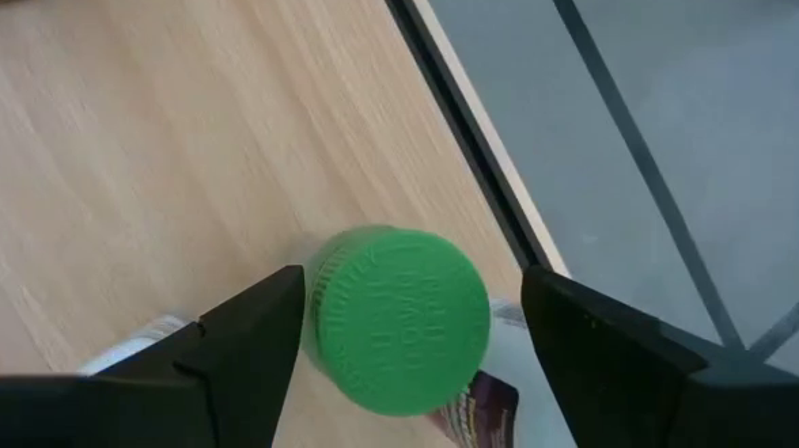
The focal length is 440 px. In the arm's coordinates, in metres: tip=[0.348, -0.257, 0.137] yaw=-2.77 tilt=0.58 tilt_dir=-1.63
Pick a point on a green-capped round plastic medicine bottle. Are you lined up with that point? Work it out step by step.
Green-capped round plastic medicine bottle: at (402, 315)
Spot straight below the gripper: (421, 281)
Offset right in the picture ≈ -0.008 m
Offset up in the picture ≈ -0.007 m
Picture right, in the arm's axes = (cos(yaw), sin(yaw)) = (cos(-2.77), sin(-2.77)) = (-0.932, -0.363)
Picture up, in the arm's axes = (-sin(yaw), cos(yaw)) = (0.363, -0.932)
Move = offset right · picture right + offset up · picture up = -0.008 · (-0.932, -0.363) + (-0.007) · (0.363, -0.932) = (0.005, 0.009) m
Goal = tip + move = (0.348, -0.257) + (0.005, 0.009) = (0.353, -0.248) m
Length of the move = √(0.005² + 0.009²) = 0.010 m
Lined up (within 0.02 m)? 0.010 < 0.02, so yes
